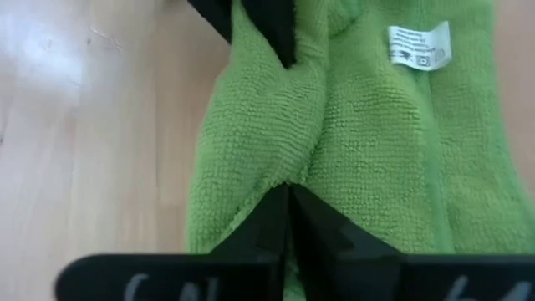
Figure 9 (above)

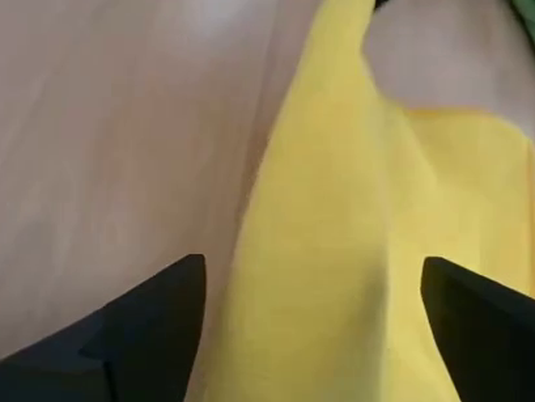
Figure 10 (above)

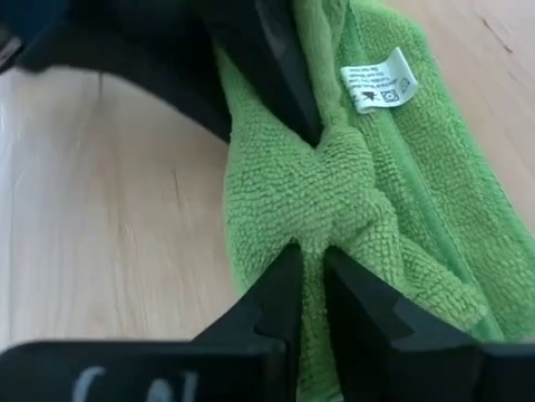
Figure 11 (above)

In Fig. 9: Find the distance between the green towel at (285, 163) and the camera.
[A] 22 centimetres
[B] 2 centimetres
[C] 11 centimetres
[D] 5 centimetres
C
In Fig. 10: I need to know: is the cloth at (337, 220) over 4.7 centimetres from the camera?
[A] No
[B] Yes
B
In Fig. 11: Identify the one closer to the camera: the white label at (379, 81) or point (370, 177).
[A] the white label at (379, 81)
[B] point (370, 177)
B
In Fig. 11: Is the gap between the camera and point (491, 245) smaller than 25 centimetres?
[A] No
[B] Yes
B
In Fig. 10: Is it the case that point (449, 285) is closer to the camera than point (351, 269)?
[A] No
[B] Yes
B
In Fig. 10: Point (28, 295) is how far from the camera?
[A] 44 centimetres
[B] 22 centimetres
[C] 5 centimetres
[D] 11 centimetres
D
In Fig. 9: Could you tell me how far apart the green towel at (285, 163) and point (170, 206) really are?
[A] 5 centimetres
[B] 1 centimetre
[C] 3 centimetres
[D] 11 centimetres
A
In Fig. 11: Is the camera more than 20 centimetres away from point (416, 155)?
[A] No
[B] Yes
A
